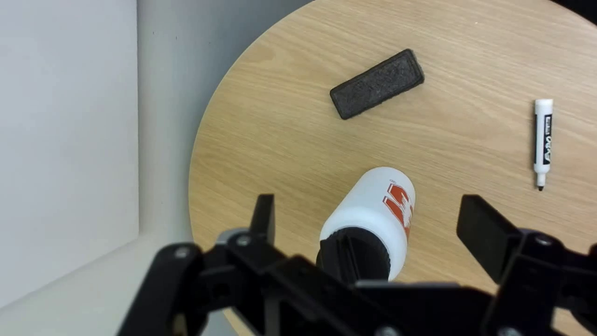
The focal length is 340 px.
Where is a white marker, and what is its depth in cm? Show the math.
Pixel: (544, 104)
Edge pixels: (541, 190), (544, 99)
Apparent size = √((544 - 541)² + (190 - 99)²) = 91 px
Real size ≈ 11.8 cm
Distance = focal length · real size / apparent size = 340 · 11.8 / 91 = 44.1 cm
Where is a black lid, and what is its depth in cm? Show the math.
Pixel: (353, 257)
Edge pixels: (317, 255), (388, 255)
Apparent size = 388 - 317 = 71 px
Real size ≈ 6.7 cm
Distance = focal length · real size / apparent size = 340 · 6.7 / 71 = 32.1 cm
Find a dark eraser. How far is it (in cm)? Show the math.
Pixel: (394, 76)
Edge pixels: (334, 104), (418, 64)
Apparent size = √((418 - 334)² + (104 - 64)²) = 93 px
Real size ≈ 12.3 cm
Distance = focal length · real size / apparent size = 340 · 12.3 / 93 = 45.0 cm
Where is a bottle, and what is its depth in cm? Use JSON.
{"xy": [364, 237], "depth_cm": 31.3}
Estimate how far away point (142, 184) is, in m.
0.584
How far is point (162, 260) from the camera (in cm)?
10.3
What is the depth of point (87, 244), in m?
0.487
